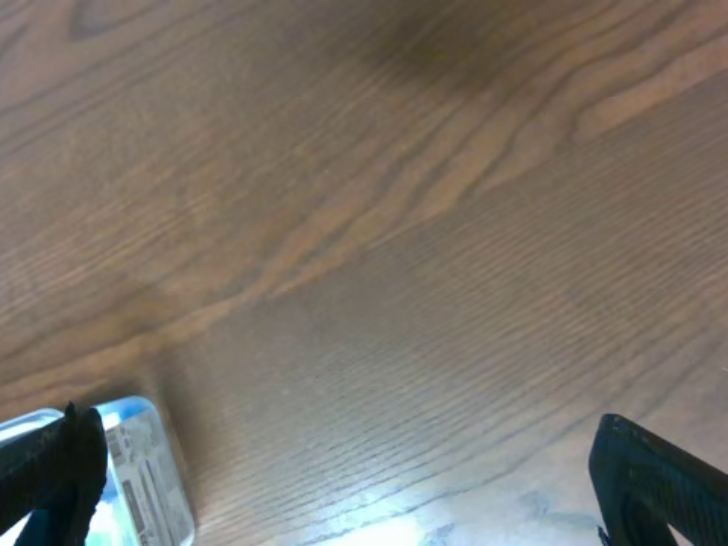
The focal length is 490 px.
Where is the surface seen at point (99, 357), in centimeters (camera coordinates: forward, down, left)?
(35.5, 6.2, 19.5)

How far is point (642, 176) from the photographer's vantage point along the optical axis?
300 millimetres

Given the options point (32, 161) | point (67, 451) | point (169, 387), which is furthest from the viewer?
point (32, 161)

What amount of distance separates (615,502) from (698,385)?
9.97 inches

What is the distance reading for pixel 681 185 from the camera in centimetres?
29.6

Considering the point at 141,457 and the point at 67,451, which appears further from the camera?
the point at 141,457

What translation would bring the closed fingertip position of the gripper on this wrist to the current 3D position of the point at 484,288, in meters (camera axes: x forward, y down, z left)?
(0.218, -0.024, -0.079)

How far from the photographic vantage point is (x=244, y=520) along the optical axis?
1.093 feet

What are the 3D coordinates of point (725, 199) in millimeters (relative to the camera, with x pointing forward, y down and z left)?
(292, -43, -211)

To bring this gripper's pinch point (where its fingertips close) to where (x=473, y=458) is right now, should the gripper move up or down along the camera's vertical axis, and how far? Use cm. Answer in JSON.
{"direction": "down", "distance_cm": 8.2}

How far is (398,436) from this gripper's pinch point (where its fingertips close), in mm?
235

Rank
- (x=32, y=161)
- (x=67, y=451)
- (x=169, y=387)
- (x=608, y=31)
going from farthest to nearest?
(x=32, y=161), (x=169, y=387), (x=608, y=31), (x=67, y=451)

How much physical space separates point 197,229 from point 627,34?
0.305 metres

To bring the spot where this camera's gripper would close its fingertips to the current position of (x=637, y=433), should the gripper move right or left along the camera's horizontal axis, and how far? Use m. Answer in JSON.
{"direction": "right", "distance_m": 0.049}

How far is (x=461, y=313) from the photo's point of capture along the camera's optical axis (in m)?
0.314

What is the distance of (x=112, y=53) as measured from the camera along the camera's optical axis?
14.26 inches

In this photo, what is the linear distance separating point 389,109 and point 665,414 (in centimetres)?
25.2

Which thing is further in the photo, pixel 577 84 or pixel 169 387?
pixel 169 387

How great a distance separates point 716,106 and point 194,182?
13.19 inches

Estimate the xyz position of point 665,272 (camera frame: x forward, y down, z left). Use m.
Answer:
(0.296, 0.000, -0.178)

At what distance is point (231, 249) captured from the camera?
34.1 centimetres

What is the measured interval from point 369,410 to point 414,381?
0.035 meters

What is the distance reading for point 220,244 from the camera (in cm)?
34.3

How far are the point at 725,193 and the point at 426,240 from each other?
0.175m

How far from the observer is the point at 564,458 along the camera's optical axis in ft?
0.989

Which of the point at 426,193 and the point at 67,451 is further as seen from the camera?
the point at 426,193

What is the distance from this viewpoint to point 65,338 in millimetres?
360
